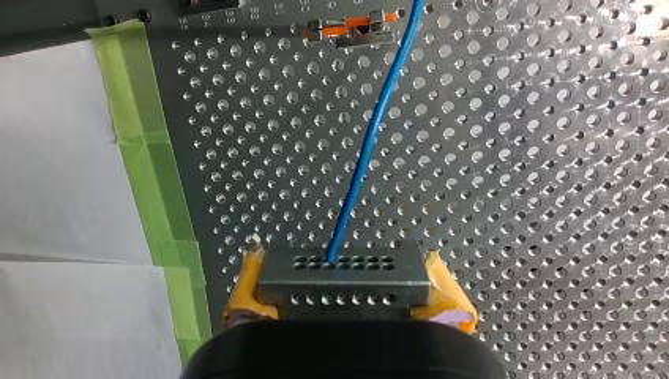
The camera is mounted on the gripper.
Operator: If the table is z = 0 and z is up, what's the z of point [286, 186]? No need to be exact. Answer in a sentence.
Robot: Relative to the table, the height of point [286, 186] is 0 cm.
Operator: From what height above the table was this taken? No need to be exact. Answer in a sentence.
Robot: The camera is 37 cm above the table.
